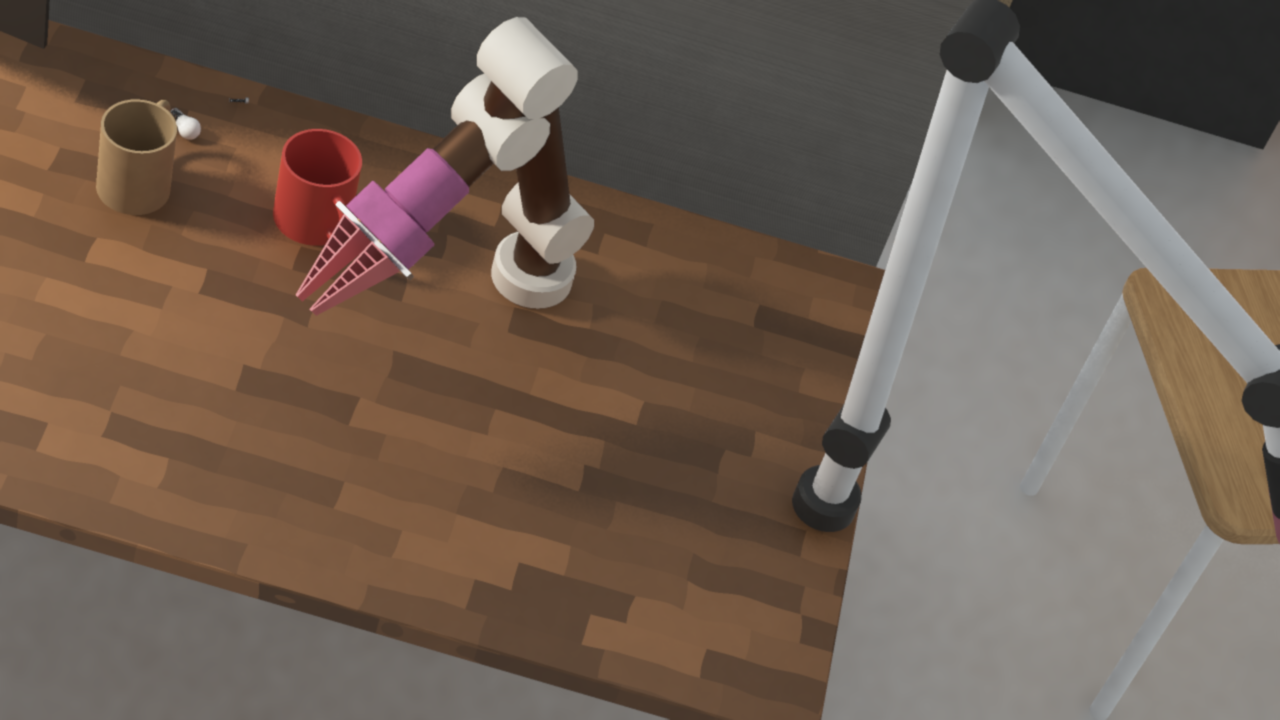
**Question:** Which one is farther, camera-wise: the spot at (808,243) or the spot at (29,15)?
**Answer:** the spot at (808,243)

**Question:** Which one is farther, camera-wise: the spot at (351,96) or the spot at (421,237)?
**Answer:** the spot at (351,96)

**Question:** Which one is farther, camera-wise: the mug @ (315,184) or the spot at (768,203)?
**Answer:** the spot at (768,203)

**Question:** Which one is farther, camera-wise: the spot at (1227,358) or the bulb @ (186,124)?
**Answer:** the bulb @ (186,124)

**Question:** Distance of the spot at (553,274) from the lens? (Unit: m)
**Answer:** 2.84 m

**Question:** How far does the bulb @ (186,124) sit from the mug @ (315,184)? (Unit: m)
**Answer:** 0.21 m

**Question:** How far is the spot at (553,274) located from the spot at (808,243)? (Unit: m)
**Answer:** 0.63 m

